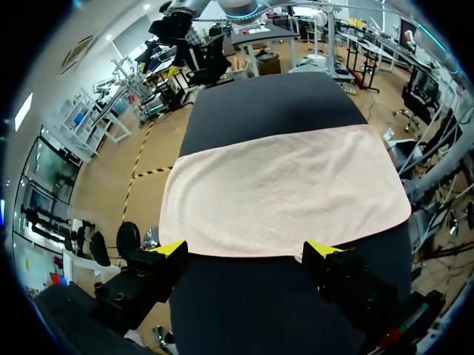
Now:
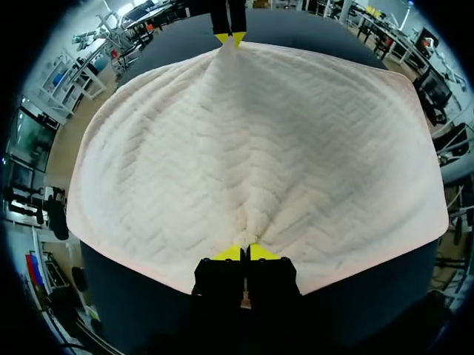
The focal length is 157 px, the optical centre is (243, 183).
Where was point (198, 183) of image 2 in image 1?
[259, 213]
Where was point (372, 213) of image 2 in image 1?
[336, 216]
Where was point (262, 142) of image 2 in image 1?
[283, 194]
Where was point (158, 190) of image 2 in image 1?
[240, 217]
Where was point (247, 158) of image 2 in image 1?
[278, 201]
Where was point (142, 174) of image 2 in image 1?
[229, 211]
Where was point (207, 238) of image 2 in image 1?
[265, 234]
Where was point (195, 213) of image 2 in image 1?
[259, 224]
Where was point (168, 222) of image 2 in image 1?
[247, 230]
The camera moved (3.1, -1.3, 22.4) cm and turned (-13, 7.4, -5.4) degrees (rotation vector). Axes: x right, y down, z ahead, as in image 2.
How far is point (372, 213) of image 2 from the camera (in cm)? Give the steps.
Match in image 1: (336, 216)
Lens distortion: too large to triangulate
Estimated depth ≈ 12.1 cm
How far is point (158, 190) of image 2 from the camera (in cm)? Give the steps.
Match in image 1: (240, 217)
Lens distortion: too large to triangulate
Estimated depth ≈ 14.8 cm
